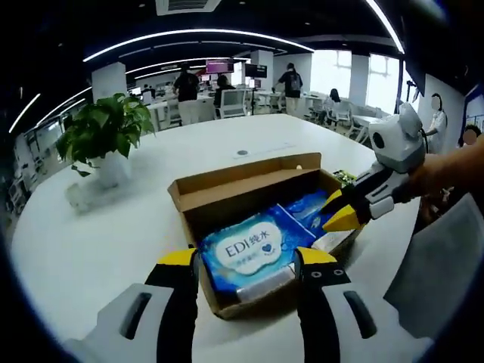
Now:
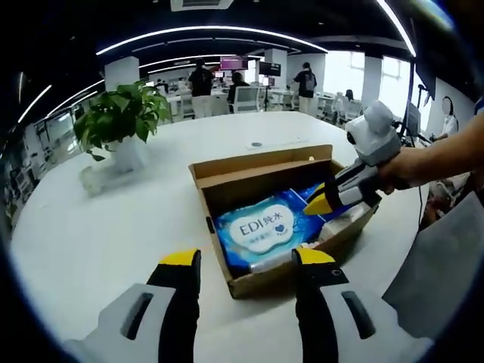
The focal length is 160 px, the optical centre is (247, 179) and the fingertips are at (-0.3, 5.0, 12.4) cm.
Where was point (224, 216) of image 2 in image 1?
[209, 237]
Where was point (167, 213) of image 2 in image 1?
[153, 232]
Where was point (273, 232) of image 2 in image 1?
[260, 252]
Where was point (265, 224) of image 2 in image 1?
[251, 244]
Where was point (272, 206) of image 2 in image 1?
[258, 224]
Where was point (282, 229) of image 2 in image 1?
[269, 248]
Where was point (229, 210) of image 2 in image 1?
[214, 231]
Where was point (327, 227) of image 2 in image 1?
[316, 246]
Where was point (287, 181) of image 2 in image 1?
[274, 194]
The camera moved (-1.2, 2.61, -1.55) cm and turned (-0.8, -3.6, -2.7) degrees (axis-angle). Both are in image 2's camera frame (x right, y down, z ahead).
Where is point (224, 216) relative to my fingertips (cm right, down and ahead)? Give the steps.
Match in image 1: (209, 237)
Lens distortion: too large to triangulate
Depth by eye ≈ 26.4 cm
Right of the camera = (x − centre x) × depth ÷ focal length = (224 − 247) × 26.4 ÷ 160 = -3.8 cm
Down from the camera = (y − centre y) × depth ÷ focal length = (216 − 179) × 26.4 ÷ 160 = 6.1 cm
Offset = (right, down, depth) − fingertips = (-3.8, 6.1, 26.4) − (-0.3, 5.0, 12.4) = (-3.5, 1.1, 14.0) cm
Between the fingers? no
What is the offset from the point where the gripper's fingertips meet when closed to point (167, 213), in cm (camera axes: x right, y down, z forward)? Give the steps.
Match in image 1: (153, 232)
Lens distortion: too large to triangulate
Depth by eye ≈ 31.1 cm
Right of the camera ≈ -17.4 cm
Down from the camera ≈ 7.3 cm
Offset = (right, down, depth) − fingertips = (-17.4, 7.3, 31.1) − (-0.3, 5.0, 12.4) = (-17.1, 2.3, 18.7) cm
Between the fingers? no
